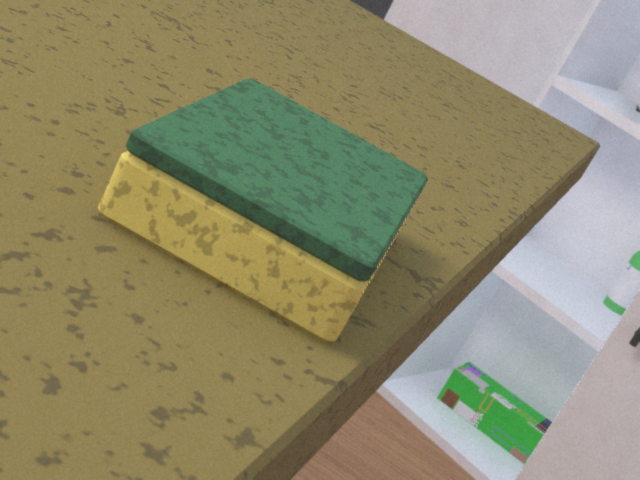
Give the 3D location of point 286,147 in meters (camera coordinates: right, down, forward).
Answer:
(-0.010, -0.027, 0.330)

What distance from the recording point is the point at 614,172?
1944 millimetres

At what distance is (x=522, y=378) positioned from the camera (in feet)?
6.730

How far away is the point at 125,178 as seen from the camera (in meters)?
0.284

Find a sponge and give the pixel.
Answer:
(265, 202)

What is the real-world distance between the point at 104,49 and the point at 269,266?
0.584 feet

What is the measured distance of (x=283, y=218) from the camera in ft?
0.913

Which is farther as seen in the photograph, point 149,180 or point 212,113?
point 212,113

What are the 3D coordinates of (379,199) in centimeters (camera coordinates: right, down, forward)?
(1.7, -1.2, 32.7)

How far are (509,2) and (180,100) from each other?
4.324 feet

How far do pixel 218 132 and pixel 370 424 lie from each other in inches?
61.43

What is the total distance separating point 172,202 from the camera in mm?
283

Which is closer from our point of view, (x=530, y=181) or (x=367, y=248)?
(x=367, y=248)

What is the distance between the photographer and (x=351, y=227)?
294mm

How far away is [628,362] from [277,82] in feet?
3.861

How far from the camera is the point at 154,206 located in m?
0.285

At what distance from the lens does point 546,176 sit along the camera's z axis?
1.968 feet
